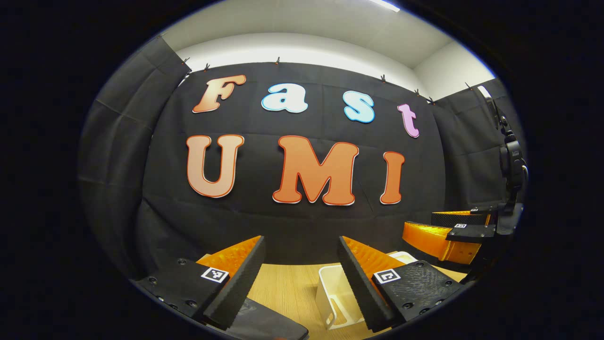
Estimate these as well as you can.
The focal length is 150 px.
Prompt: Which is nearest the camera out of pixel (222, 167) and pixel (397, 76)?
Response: pixel (222, 167)

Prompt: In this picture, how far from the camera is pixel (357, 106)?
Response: roughly 0.665 meters

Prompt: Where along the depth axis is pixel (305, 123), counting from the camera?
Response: roughly 0.664 meters

